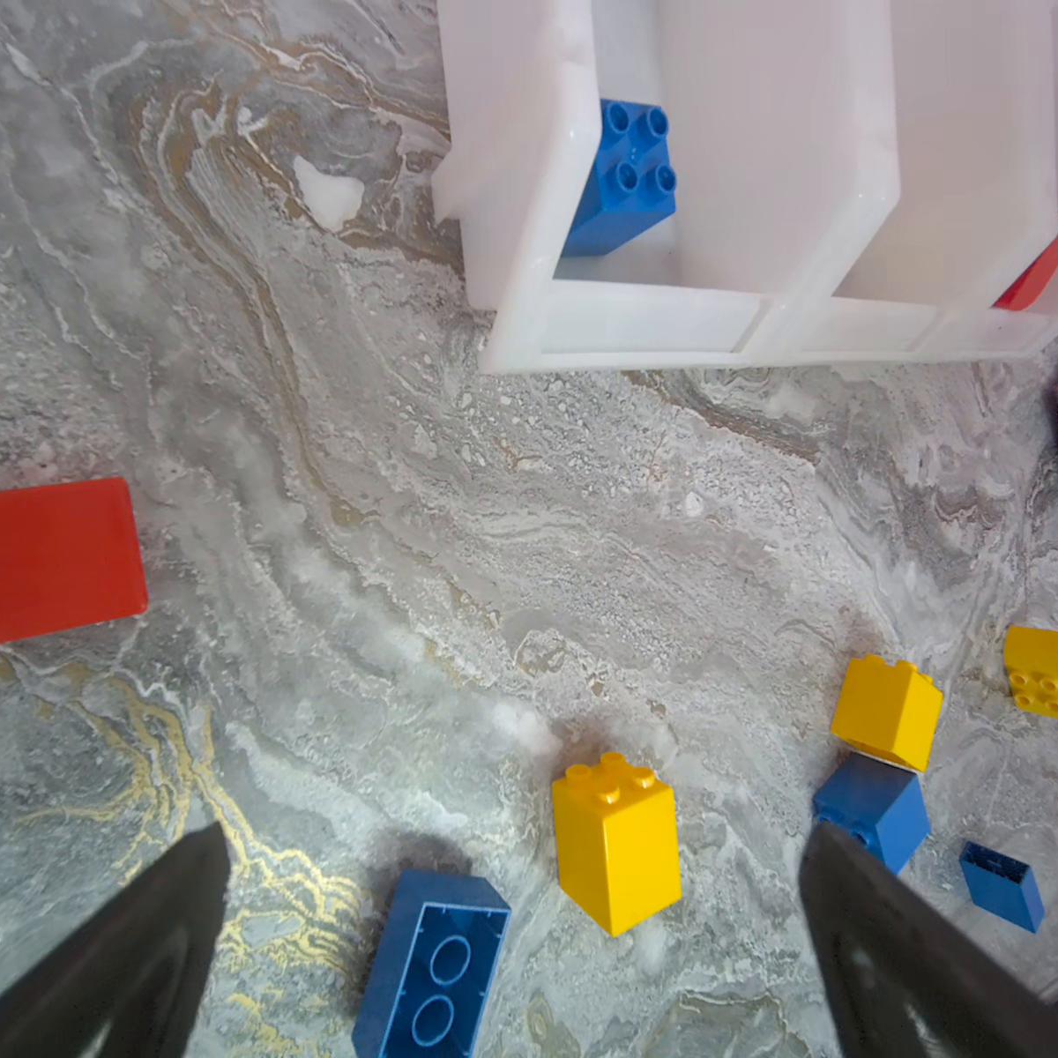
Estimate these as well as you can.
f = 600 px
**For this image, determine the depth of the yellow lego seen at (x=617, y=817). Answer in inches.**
7.8 inches

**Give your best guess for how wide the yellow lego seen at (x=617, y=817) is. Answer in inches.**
1.7 inches

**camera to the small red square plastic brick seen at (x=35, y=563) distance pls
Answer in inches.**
5.4 inches

